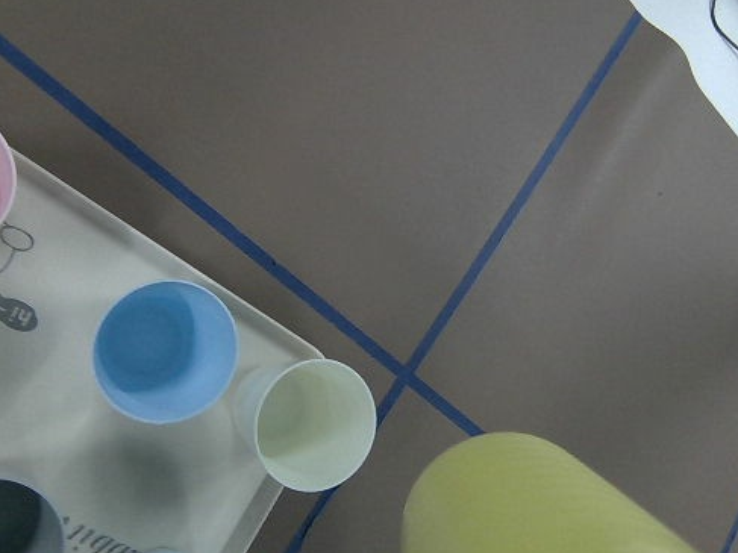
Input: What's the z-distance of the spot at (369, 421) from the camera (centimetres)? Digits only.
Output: 41.9
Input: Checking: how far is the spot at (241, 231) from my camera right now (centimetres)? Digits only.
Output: 47.6
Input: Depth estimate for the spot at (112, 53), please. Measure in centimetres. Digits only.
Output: 44.4
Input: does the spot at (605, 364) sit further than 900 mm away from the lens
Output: Nope
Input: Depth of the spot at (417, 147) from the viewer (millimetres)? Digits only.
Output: 540
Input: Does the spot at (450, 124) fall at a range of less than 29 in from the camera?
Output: Yep
